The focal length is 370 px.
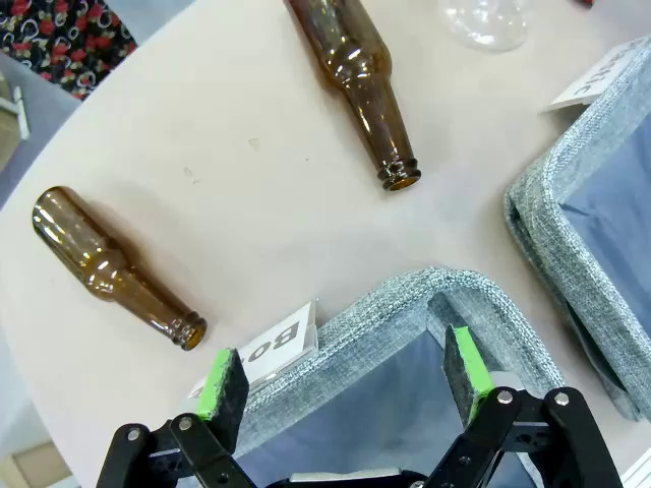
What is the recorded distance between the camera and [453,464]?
6.9cm

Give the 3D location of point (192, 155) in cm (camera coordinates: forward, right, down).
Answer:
(28.0, -10.9, -7.7)

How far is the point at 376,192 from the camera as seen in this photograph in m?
0.26

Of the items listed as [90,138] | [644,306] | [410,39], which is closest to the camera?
[644,306]

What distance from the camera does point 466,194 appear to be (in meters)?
0.25

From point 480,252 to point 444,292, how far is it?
7.3 centimetres

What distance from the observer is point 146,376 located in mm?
269

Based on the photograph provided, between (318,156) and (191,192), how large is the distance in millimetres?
105

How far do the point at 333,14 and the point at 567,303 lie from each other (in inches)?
9.92

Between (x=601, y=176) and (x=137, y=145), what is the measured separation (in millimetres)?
385

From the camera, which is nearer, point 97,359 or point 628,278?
point 628,278

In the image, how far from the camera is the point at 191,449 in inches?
3.20

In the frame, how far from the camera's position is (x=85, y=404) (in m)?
0.28

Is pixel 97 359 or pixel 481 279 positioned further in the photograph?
pixel 97 359

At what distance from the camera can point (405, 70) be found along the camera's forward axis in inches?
10.29

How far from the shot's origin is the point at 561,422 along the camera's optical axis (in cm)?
7.6

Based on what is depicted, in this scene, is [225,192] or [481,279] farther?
[225,192]

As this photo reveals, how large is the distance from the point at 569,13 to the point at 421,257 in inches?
11.17

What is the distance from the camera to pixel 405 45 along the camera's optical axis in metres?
0.26

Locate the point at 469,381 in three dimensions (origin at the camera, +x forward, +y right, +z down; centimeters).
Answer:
(10.3, 4.4, 4.1)

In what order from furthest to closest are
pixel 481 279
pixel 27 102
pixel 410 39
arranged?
pixel 27 102 > pixel 410 39 > pixel 481 279

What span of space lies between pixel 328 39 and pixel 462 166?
0.13 metres

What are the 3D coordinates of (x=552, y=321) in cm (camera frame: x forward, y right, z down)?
(22.7, 16.1, 5.2)
